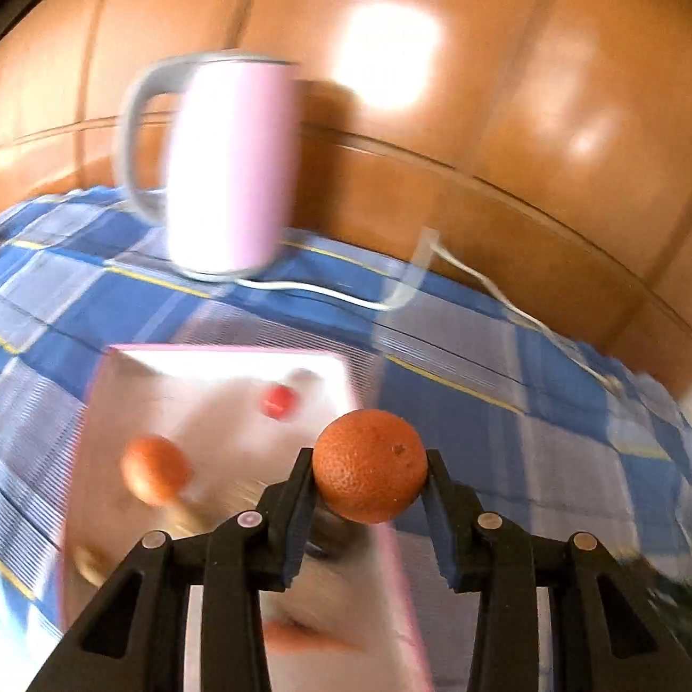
Query: If the orange at pixel (371, 466) were spun around to face directly away from the pink kettle, which side of the picture would it be facing, left or right?
Result: right
Query: If the two objects switched spots, which would shift right in the camera's view, the orange at pixel (371, 466) or the pink kettle?
Result: the pink kettle
